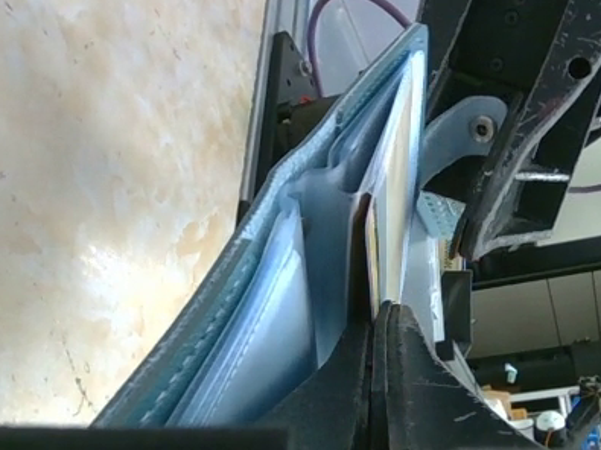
What margin of depth does the point at (571,359) have over the point at (268,396) (centimetres)?

approx. 393.3 centimetres

What margin of depth does the point at (490,304) have over the point at (125,318) (centimetres)?

approx. 407.4 centimetres

What margin of depth does the point at (490,316) have over the point at (122,294) (centimetres)?

approx. 406.3 centimetres

